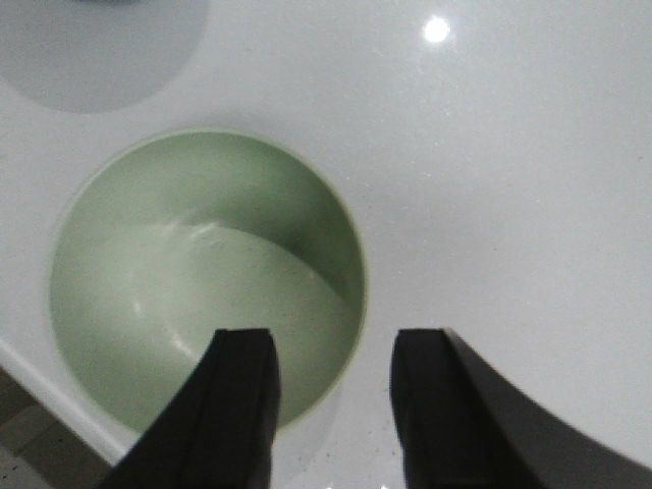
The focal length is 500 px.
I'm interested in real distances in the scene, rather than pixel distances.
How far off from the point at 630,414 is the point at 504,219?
11.0 centimetres

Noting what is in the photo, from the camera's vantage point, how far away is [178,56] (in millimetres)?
280

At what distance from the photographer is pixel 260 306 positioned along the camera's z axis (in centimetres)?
24.6

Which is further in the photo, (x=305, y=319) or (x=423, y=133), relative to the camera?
(x=423, y=133)

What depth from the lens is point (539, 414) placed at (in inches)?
3.09

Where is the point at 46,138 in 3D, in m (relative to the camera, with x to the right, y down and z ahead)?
(-0.152, -0.052, 0.278)

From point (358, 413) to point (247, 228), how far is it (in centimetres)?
10.7

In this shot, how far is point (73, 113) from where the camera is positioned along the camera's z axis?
27.9cm

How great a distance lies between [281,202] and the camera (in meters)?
0.232

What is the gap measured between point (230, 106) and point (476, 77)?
0.436 feet

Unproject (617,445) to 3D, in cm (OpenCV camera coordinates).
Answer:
(14.2, 10.2, 24.3)

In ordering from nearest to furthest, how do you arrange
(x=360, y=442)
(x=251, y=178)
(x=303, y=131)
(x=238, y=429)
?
(x=238, y=429) → (x=251, y=178) → (x=360, y=442) → (x=303, y=131)

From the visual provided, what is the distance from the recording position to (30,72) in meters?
0.283

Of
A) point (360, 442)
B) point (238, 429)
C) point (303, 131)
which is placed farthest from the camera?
point (303, 131)

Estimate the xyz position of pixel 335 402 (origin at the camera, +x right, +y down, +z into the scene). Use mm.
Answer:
(6, 85, 251)

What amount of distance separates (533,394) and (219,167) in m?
0.186

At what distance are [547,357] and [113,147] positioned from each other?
251mm

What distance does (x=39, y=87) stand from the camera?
28.2 centimetres

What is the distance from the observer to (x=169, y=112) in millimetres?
276

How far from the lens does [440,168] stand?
0.866ft

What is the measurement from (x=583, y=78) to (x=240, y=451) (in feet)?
0.878

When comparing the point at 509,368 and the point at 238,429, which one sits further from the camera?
the point at 509,368

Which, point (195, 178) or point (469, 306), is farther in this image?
point (469, 306)
